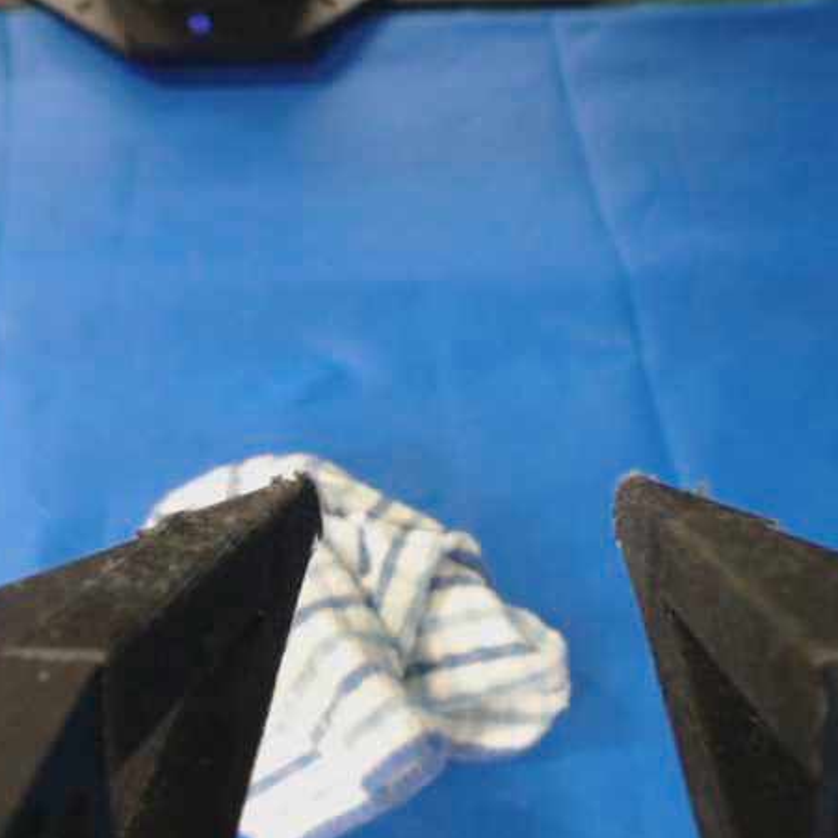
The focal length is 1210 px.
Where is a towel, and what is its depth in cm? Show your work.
Location: (374, 625)
Endpoints: (317, 458), (419, 792)
Apparent size = √((419 - 317)² + (792 - 458)²) = 349 px
Actual size ≈ 11.6 cm
Distance from the camera = focal length × actual size / apparent size = 1210 × 11.6 / 349 = 40.2 cm
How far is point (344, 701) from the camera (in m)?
0.372
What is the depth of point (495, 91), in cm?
63.7
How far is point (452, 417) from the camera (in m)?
0.510
